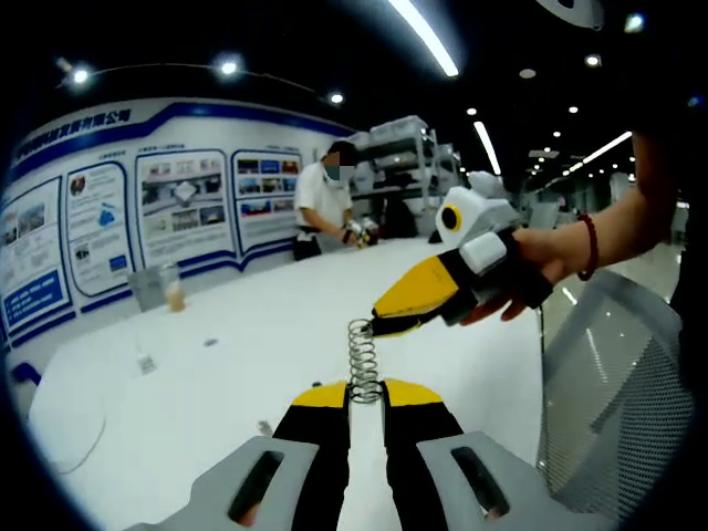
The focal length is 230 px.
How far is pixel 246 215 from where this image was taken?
2179 millimetres

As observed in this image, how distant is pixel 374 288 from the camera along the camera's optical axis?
71.8cm

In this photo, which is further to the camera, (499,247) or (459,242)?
(459,242)

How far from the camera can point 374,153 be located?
8.830 feet

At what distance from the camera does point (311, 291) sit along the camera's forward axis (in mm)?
763

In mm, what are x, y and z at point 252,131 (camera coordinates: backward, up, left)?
(-2061, 1544, 1177)

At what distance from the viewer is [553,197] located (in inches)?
174.49

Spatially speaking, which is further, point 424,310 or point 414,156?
point 414,156

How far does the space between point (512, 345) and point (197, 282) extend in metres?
2.326

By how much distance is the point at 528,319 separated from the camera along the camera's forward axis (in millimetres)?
382

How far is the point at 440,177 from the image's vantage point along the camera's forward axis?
326.6 centimetres

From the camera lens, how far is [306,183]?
1499mm

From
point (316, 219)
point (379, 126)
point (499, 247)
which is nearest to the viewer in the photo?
point (499, 247)

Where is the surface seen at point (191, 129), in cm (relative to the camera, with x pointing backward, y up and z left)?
(-151.1, 135.3, 160.6)

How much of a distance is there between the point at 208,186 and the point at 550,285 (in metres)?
2.434

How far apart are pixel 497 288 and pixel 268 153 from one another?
2.758 meters

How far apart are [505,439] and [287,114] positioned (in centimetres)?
326.2
